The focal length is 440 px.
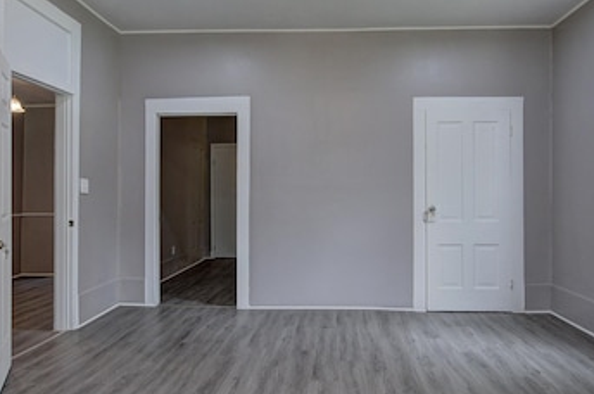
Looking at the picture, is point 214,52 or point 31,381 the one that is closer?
point 31,381

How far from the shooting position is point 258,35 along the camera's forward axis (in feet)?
14.4

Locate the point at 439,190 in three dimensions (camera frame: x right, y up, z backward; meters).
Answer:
(1.41, 0.06, -4.25)

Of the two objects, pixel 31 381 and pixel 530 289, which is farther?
pixel 530 289

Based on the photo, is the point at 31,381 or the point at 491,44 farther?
the point at 491,44

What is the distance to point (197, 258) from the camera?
7448mm

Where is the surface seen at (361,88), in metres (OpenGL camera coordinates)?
(0.65, 1.08, -4.34)

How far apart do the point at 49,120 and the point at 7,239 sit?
4.31 m

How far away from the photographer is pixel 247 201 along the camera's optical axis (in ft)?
14.4

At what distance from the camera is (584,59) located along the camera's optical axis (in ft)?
12.1

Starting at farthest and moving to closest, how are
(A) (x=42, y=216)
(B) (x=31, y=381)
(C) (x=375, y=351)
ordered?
(A) (x=42, y=216), (C) (x=375, y=351), (B) (x=31, y=381)

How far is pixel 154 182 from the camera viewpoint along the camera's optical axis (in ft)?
14.9

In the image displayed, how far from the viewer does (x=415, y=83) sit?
430 centimetres

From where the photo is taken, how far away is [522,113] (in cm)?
422

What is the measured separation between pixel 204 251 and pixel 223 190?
3.88 feet

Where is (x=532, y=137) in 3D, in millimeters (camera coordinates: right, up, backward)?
(2318, 586, -4224)

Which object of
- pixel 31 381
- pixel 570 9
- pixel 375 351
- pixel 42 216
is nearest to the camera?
pixel 31 381

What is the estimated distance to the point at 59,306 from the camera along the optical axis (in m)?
3.74

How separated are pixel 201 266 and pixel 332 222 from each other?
3.45m

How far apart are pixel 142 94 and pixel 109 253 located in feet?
5.41

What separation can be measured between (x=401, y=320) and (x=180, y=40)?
138 inches

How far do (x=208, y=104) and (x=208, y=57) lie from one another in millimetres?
476

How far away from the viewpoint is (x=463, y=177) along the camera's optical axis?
13.9ft
